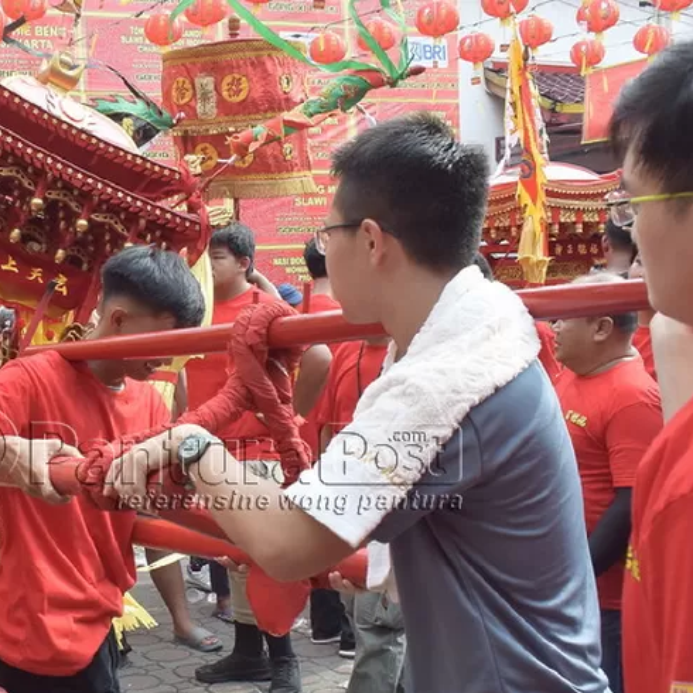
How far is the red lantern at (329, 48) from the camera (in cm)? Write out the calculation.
Endpoints: (308, 48), (346, 48)
Actual size: about 29.7 cm
Apparent size = 346 - 308 = 38 px
Focal length: about 1040 px
Distance from the camera = focal length * actual size / apparent size = 1040 * 29.7 / 38 = 812.8 cm
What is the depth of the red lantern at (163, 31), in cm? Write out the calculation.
Endpoints: (143, 29), (183, 29)
Actual size: about 32.0 cm
Apparent size = 183 - 143 = 40 px
Distance from the camera = focal length * actual size / apparent size = 1040 * 32.0 / 40 = 832.0 cm
